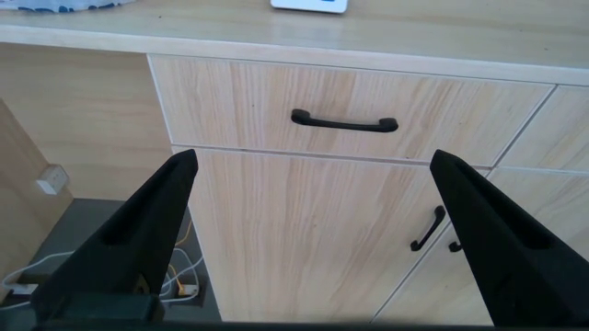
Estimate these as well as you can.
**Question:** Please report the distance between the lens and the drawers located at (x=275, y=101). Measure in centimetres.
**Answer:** That's 36.1 centimetres.

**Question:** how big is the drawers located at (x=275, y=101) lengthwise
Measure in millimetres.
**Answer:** Maybe 448 millimetres.

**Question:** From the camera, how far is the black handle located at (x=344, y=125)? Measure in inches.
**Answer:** It's about 14.6 inches away.

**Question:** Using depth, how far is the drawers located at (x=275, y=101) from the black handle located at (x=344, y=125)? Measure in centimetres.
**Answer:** ~8.9 centimetres

